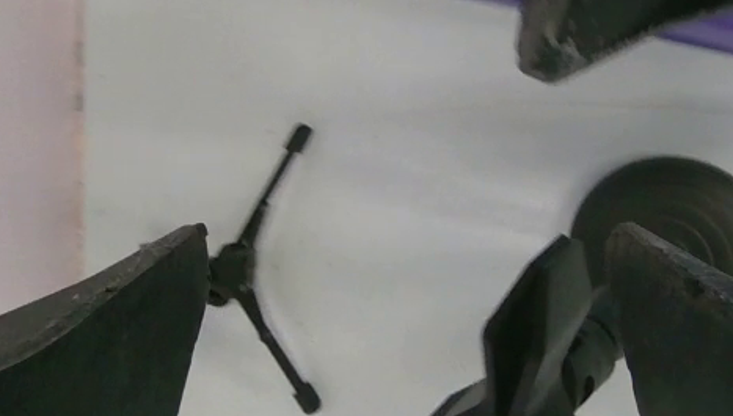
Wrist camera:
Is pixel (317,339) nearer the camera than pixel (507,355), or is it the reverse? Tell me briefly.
Going with pixel (507,355).
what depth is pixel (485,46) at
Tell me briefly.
407mm from the camera.
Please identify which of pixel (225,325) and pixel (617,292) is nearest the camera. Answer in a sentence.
Pixel (617,292) is the nearer one.
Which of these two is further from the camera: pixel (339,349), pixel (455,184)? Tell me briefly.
Pixel (339,349), by depth.
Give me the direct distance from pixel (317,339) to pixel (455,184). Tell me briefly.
Straight line: 172mm.
